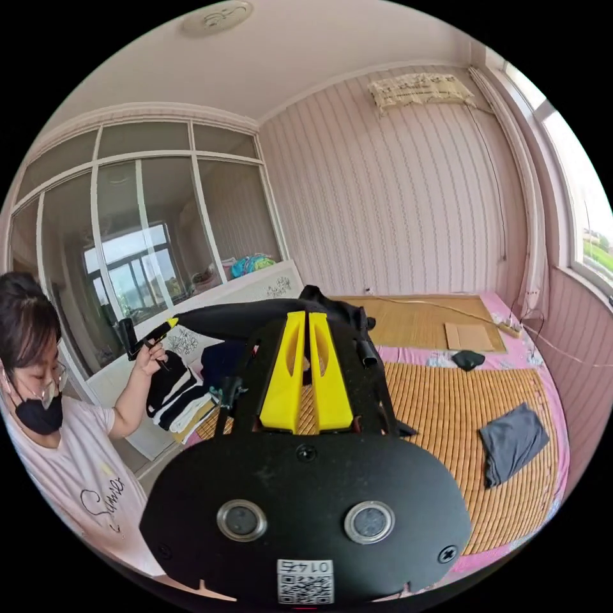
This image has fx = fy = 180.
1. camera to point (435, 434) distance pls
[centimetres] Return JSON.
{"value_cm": 43.8}
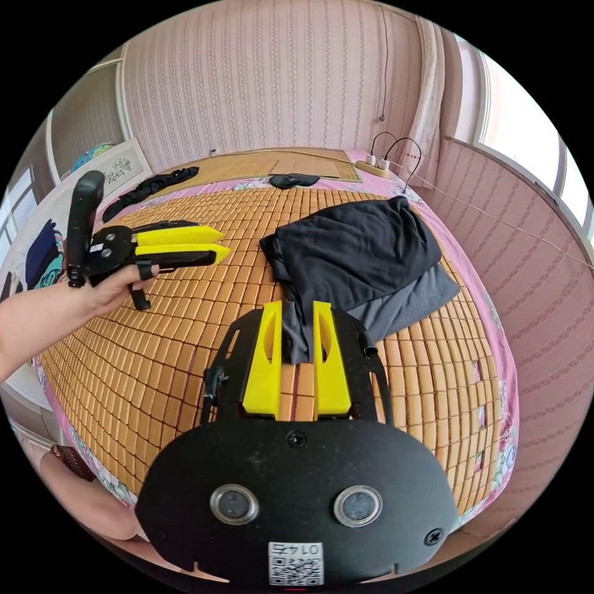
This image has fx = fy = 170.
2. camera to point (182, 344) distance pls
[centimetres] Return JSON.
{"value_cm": 28.4}
